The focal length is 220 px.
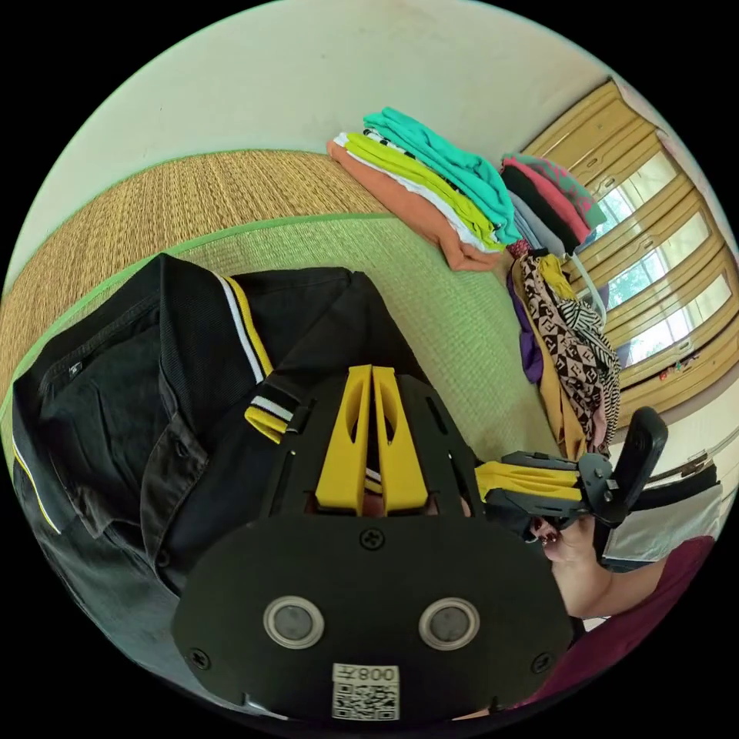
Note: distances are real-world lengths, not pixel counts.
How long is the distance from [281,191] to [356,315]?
0.237 m

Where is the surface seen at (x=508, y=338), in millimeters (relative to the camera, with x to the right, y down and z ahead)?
(251, -71, 349)

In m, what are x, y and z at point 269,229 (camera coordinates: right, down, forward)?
(-0.114, -0.163, 0.191)

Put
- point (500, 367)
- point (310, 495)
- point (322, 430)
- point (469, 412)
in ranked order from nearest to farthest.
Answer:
point (310, 495) → point (322, 430) → point (469, 412) → point (500, 367)

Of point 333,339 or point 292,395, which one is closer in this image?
point 292,395

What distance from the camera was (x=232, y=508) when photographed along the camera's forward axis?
10.0 cm

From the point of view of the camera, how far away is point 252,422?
12.5 cm

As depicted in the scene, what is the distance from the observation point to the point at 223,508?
97 millimetres

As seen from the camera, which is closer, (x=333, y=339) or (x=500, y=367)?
(x=333, y=339)

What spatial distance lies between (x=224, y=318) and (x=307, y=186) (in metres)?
0.276

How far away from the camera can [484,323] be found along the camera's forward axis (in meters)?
0.318

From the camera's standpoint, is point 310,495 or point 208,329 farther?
point 208,329

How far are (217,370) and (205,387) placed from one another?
1.4 cm

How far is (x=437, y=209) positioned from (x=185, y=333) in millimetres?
355

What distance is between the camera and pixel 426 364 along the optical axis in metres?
0.226

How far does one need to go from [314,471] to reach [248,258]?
0.205m

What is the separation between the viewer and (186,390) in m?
0.110

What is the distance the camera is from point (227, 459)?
4.37 inches

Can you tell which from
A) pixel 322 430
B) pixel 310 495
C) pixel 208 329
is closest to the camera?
pixel 310 495

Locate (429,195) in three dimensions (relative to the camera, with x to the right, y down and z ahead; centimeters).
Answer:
(8.8, -27.5, 25.5)

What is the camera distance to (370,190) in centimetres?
31.0

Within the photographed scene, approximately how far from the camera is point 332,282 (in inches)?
7.45

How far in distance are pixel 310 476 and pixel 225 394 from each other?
0.100 meters
